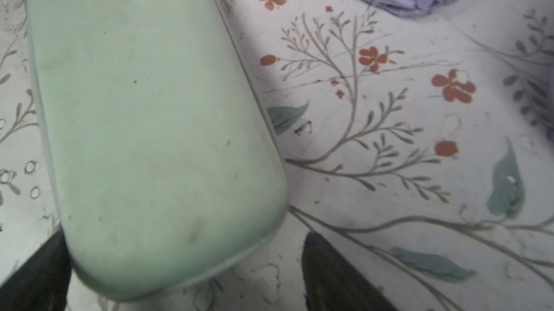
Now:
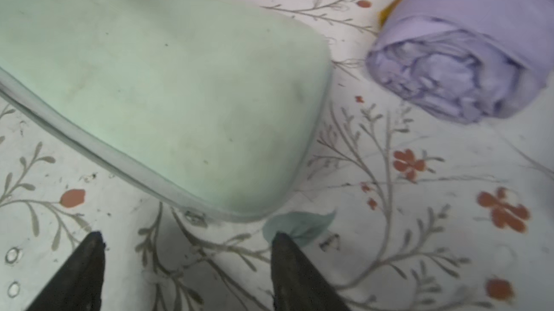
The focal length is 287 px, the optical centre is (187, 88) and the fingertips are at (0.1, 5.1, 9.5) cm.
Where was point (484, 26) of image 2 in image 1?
out of view
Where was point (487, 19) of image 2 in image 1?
out of view
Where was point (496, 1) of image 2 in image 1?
out of view
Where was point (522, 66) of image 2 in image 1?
out of view
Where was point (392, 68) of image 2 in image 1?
out of view
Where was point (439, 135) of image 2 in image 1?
[401, 31]
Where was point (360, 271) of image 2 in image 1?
[329, 147]
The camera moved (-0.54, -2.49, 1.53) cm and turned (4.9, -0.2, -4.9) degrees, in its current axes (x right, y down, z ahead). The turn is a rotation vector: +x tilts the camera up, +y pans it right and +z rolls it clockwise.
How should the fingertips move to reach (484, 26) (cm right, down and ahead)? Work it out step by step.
Same point in image 1: out of view, so can't triangulate
Estimated depth: about 10.4 cm
Right of the camera: about 10.8 cm
Down from the camera: about -2.1 cm
Offset = (right, down, depth) - fingertips = (10.8, -2.1, 10.4) - (0.1, 5.1, 9.5) = (10.7, -7.2, 0.9) cm
Is that point where the fingertips would close? no
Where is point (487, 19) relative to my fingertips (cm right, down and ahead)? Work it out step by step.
Same point in image 1: out of view, so can't triangulate
Estimated depth: about 10.5 cm
Right of the camera: about 11.0 cm
Down from the camera: about -2.3 cm
Offset = (right, down, depth) - fingertips = (11.0, -2.3, 10.5) - (0.1, 5.1, 9.5) = (10.9, -7.4, 1.0) cm
Is that point where the fingertips would close? no
